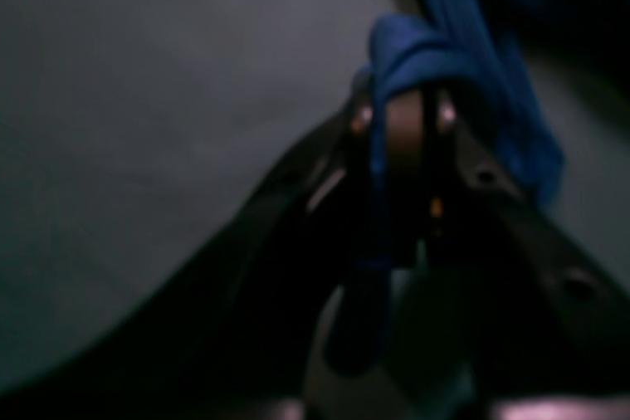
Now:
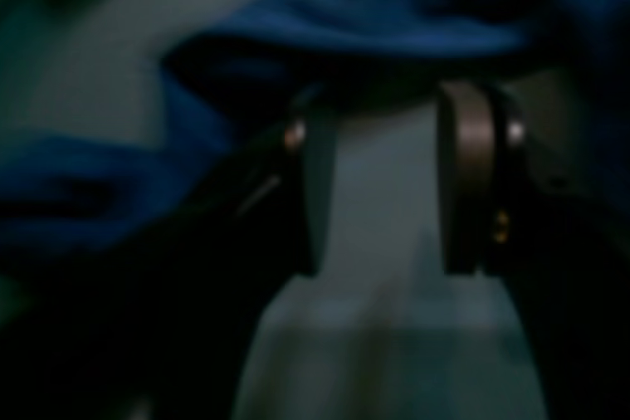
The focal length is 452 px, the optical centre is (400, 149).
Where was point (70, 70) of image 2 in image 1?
out of view
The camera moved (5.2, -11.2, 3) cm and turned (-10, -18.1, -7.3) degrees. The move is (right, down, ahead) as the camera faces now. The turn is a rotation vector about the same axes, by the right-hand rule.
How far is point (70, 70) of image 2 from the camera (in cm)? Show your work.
Match in image 1: out of view, so can't triangulate
Depth ≈ 21.8 cm
